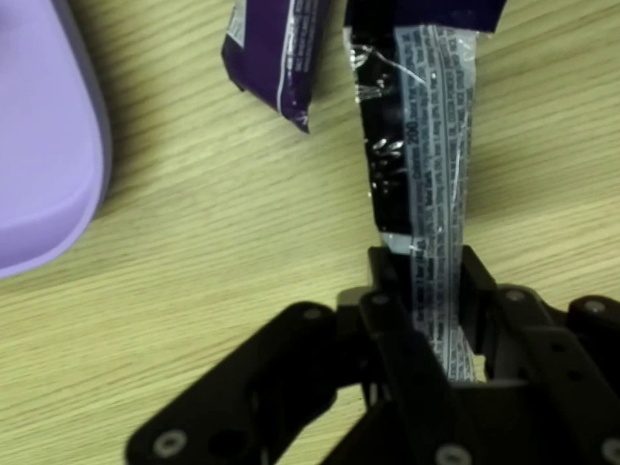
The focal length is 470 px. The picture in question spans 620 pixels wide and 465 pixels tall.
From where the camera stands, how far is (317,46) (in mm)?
174

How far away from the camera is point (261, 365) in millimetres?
102

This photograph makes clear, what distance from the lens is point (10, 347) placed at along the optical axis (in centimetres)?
27.7

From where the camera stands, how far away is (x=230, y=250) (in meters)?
0.234

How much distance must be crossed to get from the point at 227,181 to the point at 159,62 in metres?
0.057

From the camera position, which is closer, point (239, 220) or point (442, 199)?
point (442, 199)

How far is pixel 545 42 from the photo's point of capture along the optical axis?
0.178m

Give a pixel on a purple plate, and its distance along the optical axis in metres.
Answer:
[2, 168], 0.229 metres

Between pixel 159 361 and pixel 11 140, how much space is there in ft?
0.437

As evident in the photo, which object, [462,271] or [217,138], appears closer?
[462,271]

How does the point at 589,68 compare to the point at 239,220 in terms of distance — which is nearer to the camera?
the point at 589,68

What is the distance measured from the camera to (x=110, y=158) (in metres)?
0.203

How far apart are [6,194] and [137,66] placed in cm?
9.4

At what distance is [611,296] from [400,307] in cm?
14.9

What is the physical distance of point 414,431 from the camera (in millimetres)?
75

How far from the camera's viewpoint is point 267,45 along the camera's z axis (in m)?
0.171

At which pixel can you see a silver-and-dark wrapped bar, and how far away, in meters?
(434, 129), 0.135 meters

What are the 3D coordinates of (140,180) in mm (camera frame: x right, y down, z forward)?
(-78, -24, 225)

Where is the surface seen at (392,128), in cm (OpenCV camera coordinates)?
(2.4, -3.0, 13.6)
